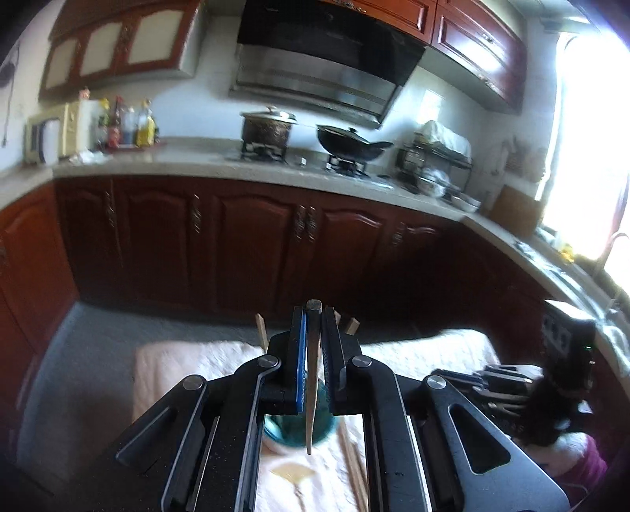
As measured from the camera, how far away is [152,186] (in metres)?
0.722

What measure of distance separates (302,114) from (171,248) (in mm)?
961

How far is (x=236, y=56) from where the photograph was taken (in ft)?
2.738

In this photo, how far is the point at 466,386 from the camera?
0.156 meters

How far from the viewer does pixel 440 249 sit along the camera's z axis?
3.715 ft

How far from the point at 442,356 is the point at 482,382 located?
16.53 inches

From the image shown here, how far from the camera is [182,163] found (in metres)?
0.701

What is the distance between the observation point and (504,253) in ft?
2.581

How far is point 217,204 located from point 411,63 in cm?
115.6

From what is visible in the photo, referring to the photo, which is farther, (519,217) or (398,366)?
(519,217)

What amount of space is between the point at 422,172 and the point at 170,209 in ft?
4.196

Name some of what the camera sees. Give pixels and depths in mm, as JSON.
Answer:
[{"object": "wok", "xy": [350, 143], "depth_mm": 941}, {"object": "wooden chopstick", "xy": [310, 394], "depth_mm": 116}, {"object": "teal-lined cup", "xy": [291, 429], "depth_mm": 289}, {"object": "pot", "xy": [267, 126], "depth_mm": 855}]

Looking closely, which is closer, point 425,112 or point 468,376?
point 468,376

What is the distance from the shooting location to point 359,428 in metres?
0.366

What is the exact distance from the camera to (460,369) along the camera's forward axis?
0.501m

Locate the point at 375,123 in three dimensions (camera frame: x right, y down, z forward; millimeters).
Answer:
(370, -793, 1236)

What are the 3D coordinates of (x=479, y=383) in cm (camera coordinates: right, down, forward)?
(14.7, 11.0, 15.4)

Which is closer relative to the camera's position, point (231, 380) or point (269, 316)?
point (231, 380)
